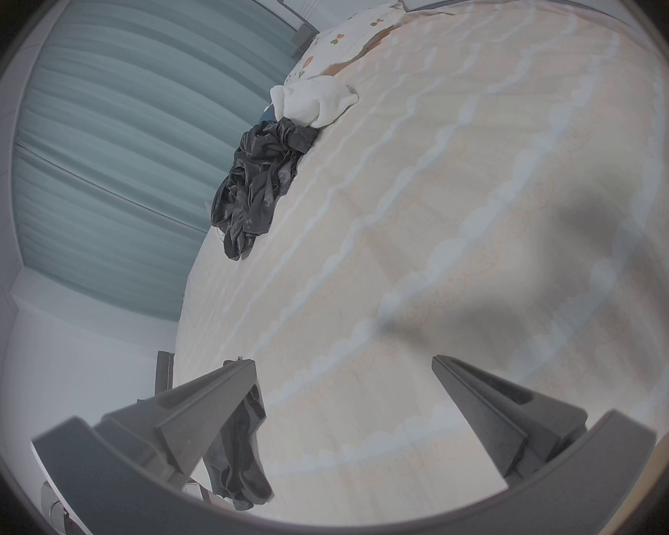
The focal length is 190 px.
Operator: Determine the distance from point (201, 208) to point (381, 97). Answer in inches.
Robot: roughly 66.9 inches
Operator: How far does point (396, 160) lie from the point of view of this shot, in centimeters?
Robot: 16.7 centimeters or so.
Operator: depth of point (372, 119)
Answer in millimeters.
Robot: 219 millimeters or so.
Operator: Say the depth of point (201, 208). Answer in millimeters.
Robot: About 1405 millimeters from the camera.
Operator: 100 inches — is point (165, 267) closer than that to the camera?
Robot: yes
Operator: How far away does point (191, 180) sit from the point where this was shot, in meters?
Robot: Roughly 1.223 meters from the viewpoint.
